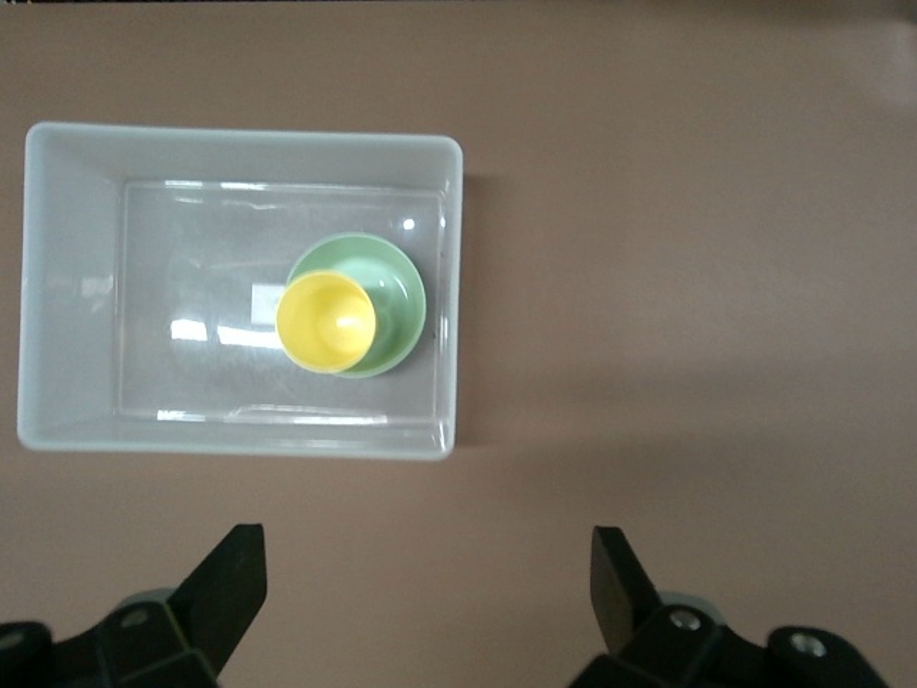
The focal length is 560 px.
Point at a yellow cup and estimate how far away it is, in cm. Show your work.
Pixel: (325, 314)
Endpoints: (275, 321), (376, 321)
Size in pixels = 376 - 275 = 101 px
Physical size ≈ 7.5 cm
Distance = focal length · physical size / size in pixels = 560 · 7.5 / 101 = 41.6 cm
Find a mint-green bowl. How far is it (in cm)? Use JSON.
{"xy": [367, 258], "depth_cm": 49.8}
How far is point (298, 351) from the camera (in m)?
0.421
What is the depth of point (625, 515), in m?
0.513
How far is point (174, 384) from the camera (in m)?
0.502
